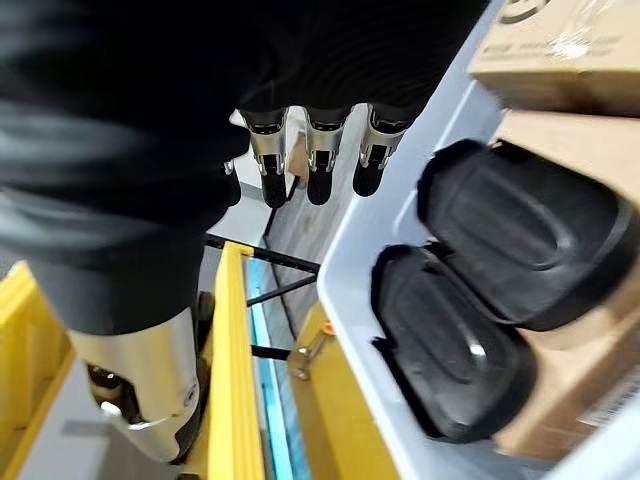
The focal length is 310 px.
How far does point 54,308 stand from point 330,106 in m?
0.083

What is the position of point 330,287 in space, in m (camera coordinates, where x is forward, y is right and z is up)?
(0.473, 0.039, -0.048)

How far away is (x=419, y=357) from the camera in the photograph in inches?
13.73

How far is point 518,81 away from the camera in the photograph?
0.948 ft

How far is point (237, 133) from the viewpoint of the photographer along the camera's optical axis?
2.54 inches

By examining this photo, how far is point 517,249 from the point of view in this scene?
11.10 inches

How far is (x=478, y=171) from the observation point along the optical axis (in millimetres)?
342

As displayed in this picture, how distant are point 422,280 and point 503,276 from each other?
0.101 metres

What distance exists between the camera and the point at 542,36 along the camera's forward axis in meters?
0.261

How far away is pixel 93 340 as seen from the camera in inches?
2.80

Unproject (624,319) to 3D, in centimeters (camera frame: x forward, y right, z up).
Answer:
(22.4, 22.9, -4.6)

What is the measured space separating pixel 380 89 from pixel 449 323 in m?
0.301

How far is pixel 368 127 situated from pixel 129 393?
12.2 cm

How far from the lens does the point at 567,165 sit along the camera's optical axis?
26.0 cm

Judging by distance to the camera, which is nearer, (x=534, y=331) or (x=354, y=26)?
(x=354, y=26)

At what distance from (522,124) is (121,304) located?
37.8 centimetres

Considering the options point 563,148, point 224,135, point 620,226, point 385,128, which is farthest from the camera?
point 563,148

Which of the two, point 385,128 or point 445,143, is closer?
point 385,128

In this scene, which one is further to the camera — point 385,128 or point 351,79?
point 385,128

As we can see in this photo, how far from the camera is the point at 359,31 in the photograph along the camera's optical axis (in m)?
0.066

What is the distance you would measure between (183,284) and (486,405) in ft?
0.965

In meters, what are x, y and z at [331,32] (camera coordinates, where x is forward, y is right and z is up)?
(0.066, 0.006, 0.046)

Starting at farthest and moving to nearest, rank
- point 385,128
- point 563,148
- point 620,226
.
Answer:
1. point 563,148
2. point 620,226
3. point 385,128
